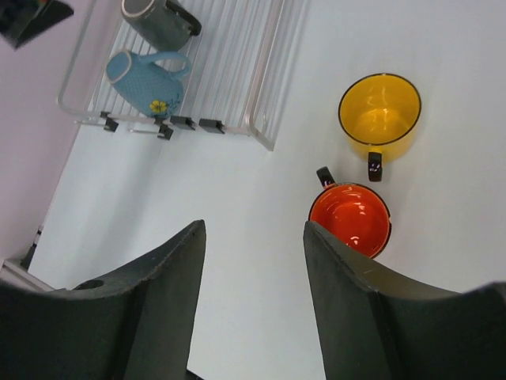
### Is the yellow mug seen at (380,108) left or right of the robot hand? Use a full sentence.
The side of the gripper that the yellow mug seen at (380,108) is on is the right.

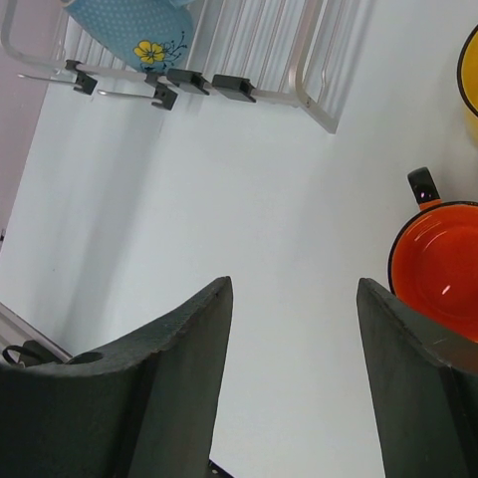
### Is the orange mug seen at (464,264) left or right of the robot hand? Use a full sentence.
The side of the gripper that the orange mug seen at (464,264) is on is the right.

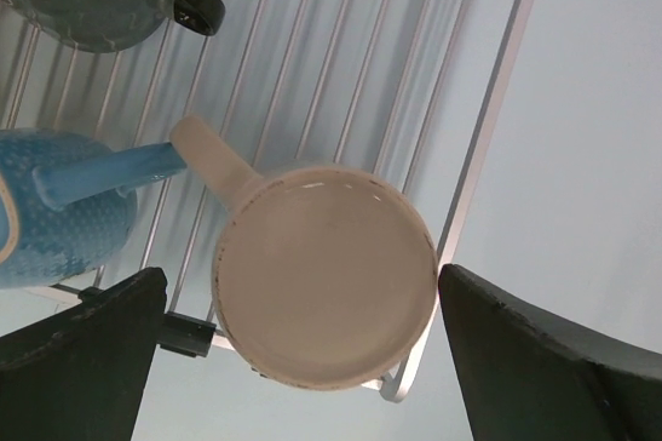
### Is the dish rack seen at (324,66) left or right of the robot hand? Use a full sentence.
The side of the gripper that the dish rack seen at (324,66) is on is the right.

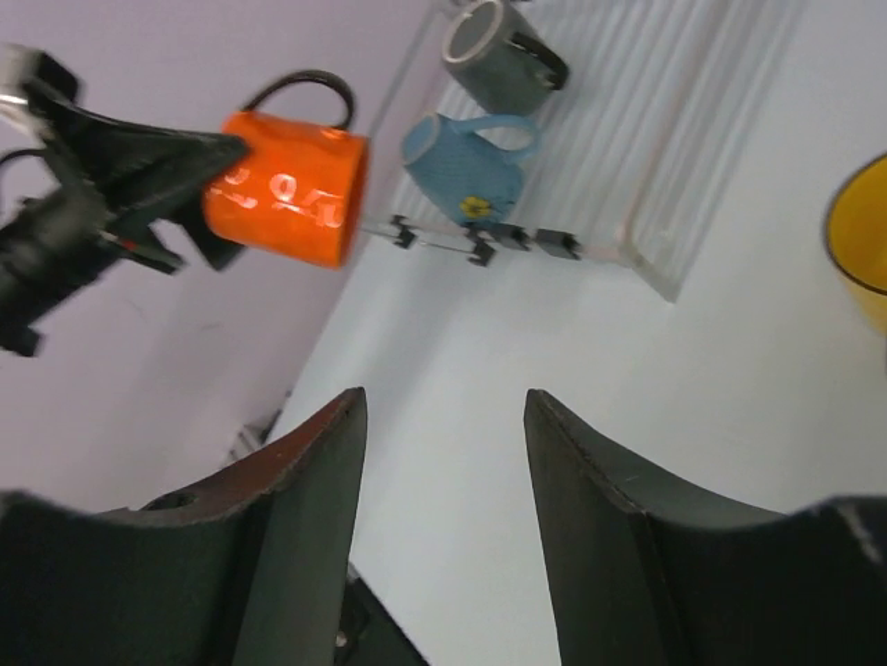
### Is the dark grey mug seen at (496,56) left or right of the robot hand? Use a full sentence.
The side of the gripper that the dark grey mug seen at (496,56) is on is the right.

